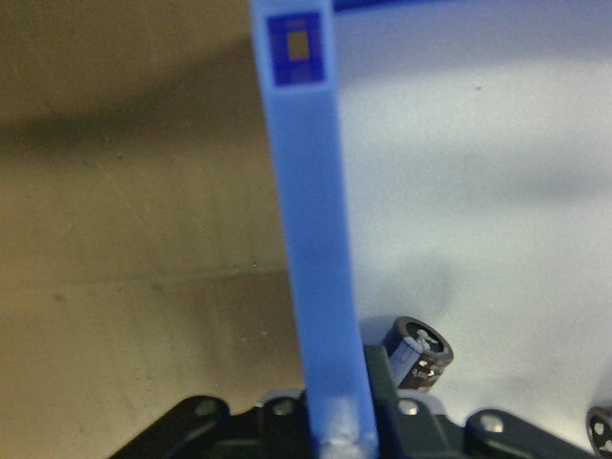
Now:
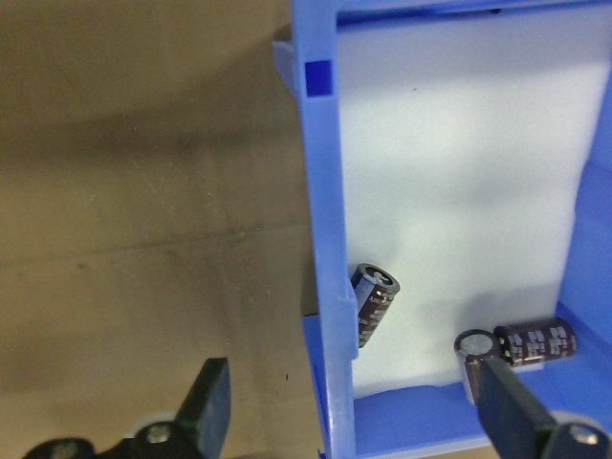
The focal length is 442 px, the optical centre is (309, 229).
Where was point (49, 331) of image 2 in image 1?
[22, 363]
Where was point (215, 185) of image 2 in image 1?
[207, 216]
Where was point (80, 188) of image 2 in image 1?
[56, 214]
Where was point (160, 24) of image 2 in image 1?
[147, 34]
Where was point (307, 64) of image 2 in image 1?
moved
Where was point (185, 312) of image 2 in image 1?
[171, 350]
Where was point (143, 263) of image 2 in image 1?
[126, 297]
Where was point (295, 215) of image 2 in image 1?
hidden
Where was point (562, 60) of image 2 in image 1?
out of view
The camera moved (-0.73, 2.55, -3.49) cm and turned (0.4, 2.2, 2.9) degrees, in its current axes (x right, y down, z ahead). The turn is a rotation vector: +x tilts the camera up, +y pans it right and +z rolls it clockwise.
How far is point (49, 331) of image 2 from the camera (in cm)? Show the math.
Match in image 1: (22, 363)
Lens distortion: small
Without the rotation = (22, 363) rotated by (-0.4, -2.2, -2.9) degrees = (4, 385)
Shift in y = 385 - 331 = 54 px
Pixels from centre = 385 - 229 = 156 px
Depth = (focal length * move down - pixels from centre * move ahead) / shift = (442 * 2.55 - 156 * (-3.49)) / 54 = (1127.1 - (-544.44)) / 54 = 1671.54 / 54 = 31.0 cm
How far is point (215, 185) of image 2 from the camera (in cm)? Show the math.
Match in image 1: (207, 216)
Lens distortion: small
Without the rotation = (207, 216) rotated by (-0.4, -2.2, -2.9) degrees = (189, 225)
Shift in y = 225 - 185 = 40 px
Pixels from centre = 225 - 229 = -4 px
Depth = (focal length * move down - pixels from centre * move ahead) / shift = (442 * 2.55 - (-4) * (-3.49)) / 40 = (1127.1 - 13.96) / 40 = 1113.14 / 40 = 27.8 cm
